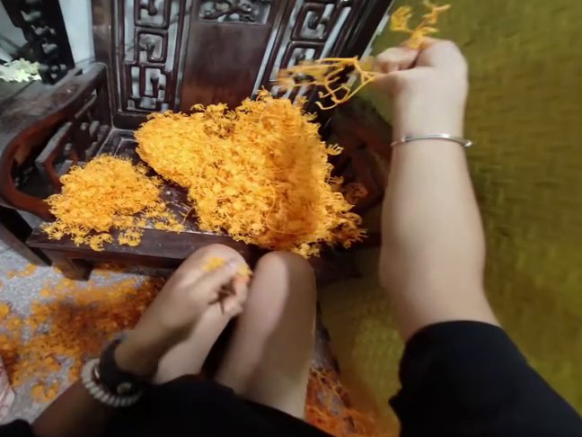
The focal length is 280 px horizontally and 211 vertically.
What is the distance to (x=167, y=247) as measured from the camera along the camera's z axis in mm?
504

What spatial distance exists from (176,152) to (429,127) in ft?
1.395

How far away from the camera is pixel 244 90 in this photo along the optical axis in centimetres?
66.3

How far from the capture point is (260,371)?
1.401 ft

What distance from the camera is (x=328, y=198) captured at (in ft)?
1.677

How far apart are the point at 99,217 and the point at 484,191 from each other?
0.568 m

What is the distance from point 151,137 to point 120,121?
0.246 m

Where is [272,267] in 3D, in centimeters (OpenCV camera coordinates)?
(-3.0, 9.6, 46.2)

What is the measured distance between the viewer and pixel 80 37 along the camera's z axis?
489 mm

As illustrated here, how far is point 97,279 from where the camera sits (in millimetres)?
703

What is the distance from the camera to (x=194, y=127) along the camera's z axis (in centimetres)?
58.5

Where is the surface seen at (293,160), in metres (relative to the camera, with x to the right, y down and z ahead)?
(0.005, -0.143, 0.566)

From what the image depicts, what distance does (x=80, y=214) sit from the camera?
0.421m

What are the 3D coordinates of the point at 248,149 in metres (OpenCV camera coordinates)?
(-0.077, -0.177, 0.556)

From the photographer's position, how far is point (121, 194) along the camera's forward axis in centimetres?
49.2

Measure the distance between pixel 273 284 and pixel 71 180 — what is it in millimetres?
424

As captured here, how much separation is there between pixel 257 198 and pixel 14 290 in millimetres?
733

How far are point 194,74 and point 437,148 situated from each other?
57.7 cm
